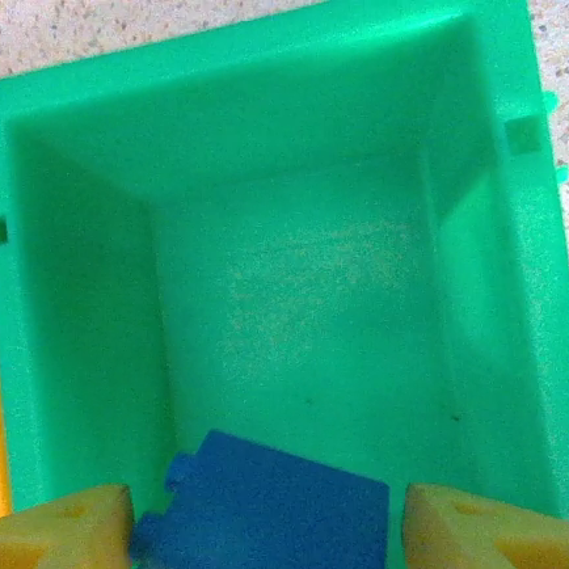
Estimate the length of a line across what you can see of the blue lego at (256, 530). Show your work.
Actual span ≈ 4.4 cm
Endpoints: (135, 530), (387, 530)
Span in the image = 387 - 135 = 252 px
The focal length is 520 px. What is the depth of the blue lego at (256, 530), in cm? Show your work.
Depth = focal length * actual span / span in the image = 520 * 4.4 / 252 = 9.1 cm
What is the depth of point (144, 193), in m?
0.17
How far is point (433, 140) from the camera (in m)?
0.15
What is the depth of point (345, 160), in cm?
17.2
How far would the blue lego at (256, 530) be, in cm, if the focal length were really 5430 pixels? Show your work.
Depth = focal length * actual span / span in the image = 5430 * 4.4 / 252 = 94.8 cm
